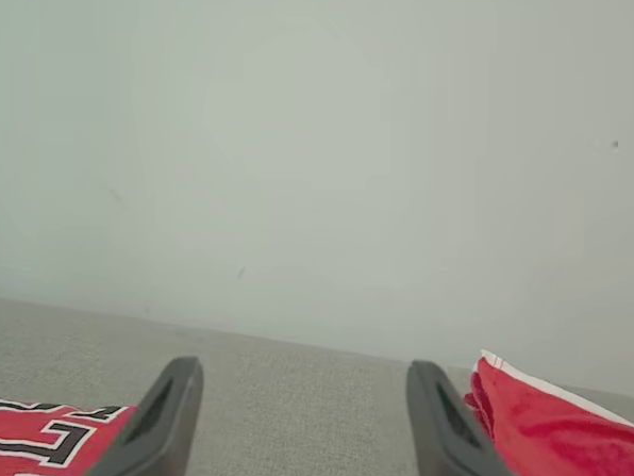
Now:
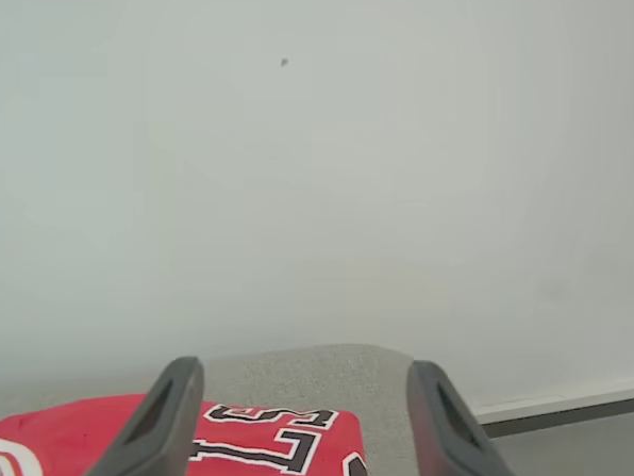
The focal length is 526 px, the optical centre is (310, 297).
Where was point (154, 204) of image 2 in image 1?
[461, 227]
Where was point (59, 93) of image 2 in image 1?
[424, 120]
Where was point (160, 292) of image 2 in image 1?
[434, 307]
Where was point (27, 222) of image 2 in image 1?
[355, 218]
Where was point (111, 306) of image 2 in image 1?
[389, 308]
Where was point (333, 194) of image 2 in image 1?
[622, 254]
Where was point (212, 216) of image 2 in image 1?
[505, 249]
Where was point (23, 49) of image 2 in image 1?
[412, 82]
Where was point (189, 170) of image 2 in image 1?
[502, 204]
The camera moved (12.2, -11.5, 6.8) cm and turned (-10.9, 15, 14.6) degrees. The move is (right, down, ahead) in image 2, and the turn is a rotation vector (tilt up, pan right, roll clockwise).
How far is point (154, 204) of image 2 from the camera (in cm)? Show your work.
Match in image 1: (461, 227)
Lens distortion: small
Without the rotation = (461, 227) rotated by (10.9, -15, -14.6) degrees = (289, 107)
Disparity in x = 289 - 154 = 135 px
Pixels from centre = 289 - 310 = -21 px
Depth = (focal length · move right - pixels from centre · move ahead) / disparity = (526 · 12.2 - (-21) · 6.8) / 135 = (6417.2 - (-142.8)) / 135 = 6560 / 135 = 48.6 cm
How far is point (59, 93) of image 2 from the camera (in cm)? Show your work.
Match in image 1: (424, 120)
Lens distortion: small
Without the rotation = (424, 120) rotated by (10.9, -15, -14.6) degrees = (224, -5)
Disparity in x = 224 - 59 = 165 px
Pixels from centre = 224 - 310 = -86 px
Depth = (focal length · move right - pixels from centre · move ahead) / disparity = (526 · 12.2 - (-86) · 6.8) / 165 = (6417.2 - (-584.8)) / 165 = 7002 / 165 = 42.4 cm
